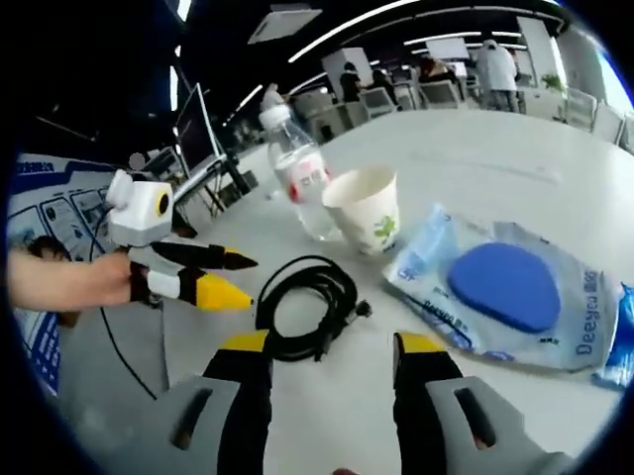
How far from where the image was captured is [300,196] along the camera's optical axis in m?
0.229

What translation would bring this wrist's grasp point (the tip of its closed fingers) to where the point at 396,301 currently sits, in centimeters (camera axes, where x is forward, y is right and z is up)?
(4.2, 4.8, 0.3)

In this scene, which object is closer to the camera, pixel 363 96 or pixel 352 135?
pixel 352 135

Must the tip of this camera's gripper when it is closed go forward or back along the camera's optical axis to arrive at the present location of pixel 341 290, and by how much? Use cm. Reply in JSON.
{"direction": "forward", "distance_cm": 6.4}

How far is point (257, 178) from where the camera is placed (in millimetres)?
1863

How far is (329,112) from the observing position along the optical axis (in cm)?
383.4

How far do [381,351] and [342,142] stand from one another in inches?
27.21

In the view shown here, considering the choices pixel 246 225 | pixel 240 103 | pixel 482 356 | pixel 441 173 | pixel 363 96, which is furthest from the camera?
pixel 240 103

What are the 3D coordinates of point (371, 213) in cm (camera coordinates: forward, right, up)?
(16.7, 3.5, 2.3)

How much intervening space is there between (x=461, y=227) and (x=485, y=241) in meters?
0.032

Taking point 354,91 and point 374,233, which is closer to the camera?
point 374,233

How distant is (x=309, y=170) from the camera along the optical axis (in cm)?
21.5

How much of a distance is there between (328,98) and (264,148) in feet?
10.750

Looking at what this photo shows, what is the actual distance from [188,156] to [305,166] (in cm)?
67.8

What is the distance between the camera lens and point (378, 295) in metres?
0.182

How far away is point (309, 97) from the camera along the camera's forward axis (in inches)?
153.88

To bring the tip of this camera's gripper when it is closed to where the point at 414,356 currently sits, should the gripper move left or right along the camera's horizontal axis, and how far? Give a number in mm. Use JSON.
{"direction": "right", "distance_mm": 27}

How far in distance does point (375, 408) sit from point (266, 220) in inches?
14.44

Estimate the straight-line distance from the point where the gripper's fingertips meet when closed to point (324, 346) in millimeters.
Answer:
41

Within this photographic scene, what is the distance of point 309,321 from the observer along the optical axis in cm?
18.7

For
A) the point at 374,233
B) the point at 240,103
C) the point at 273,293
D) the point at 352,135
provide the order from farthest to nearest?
1. the point at 240,103
2. the point at 352,135
3. the point at 273,293
4. the point at 374,233

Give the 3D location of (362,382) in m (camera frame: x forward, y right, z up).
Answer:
(0.127, 0.024, -0.103)

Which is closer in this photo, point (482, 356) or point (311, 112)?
point (482, 356)

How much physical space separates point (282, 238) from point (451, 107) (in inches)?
99.83

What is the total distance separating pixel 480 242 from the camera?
0.160 meters

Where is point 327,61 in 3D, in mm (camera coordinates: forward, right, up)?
(3444, -30, 4087)

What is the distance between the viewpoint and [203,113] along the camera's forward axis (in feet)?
1.340
